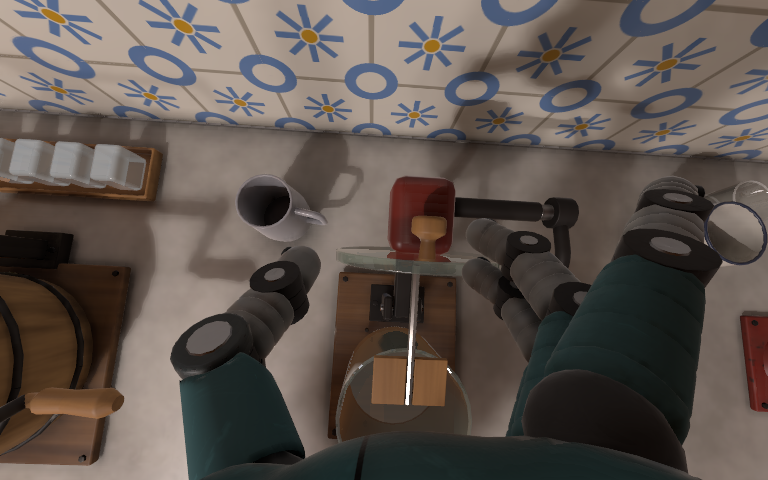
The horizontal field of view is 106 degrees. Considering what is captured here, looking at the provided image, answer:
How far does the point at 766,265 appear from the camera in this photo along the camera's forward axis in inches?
21.07

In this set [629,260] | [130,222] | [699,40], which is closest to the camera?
[629,260]

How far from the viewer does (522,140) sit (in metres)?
0.533

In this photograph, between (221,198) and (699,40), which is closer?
(699,40)

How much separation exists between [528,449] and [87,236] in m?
0.697

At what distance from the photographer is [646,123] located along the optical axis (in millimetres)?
460

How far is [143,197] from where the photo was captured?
0.483m

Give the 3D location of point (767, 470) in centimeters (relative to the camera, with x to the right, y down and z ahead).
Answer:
(64.7, 38.9, 48.6)

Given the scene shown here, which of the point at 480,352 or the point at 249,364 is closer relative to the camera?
the point at 249,364

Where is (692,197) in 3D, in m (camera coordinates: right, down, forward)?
(0.094, -0.013, 0.088)

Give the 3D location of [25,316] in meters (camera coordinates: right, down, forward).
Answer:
(-0.467, 0.100, 0.375)

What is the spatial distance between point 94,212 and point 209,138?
0.230m

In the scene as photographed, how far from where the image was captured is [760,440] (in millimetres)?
492

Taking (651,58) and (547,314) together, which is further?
(651,58)

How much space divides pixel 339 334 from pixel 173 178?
40.3 cm

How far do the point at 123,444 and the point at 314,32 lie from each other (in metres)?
0.657

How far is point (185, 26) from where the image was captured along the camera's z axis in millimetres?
321

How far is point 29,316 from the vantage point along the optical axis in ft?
1.244

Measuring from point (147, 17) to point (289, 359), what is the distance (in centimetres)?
48.1

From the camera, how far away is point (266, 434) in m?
0.068

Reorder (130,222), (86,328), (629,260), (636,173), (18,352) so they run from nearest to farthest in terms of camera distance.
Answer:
(629,260), (18,352), (86,328), (130,222), (636,173)

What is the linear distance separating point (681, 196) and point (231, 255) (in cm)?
54.3

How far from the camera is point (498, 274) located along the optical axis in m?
0.133
